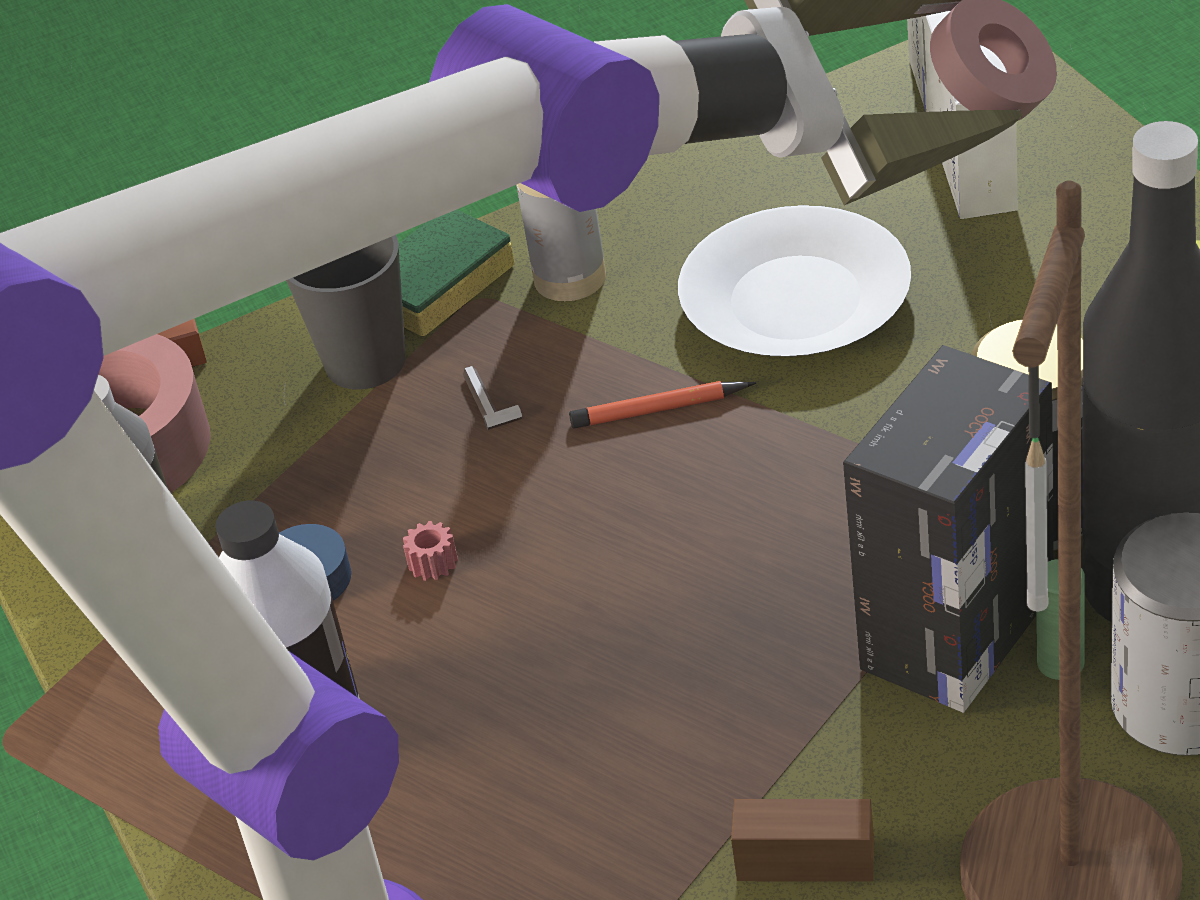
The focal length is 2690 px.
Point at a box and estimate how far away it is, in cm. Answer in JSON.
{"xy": [945, 526], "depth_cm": 132.7}
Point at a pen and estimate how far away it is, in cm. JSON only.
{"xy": [654, 403], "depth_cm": 161.1}
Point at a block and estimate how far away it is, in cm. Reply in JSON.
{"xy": [803, 840], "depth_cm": 132.8}
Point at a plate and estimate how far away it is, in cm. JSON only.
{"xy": [794, 280], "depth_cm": 168.7}
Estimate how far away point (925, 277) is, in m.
1.680
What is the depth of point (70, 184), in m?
3.482
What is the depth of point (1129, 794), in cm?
134.9
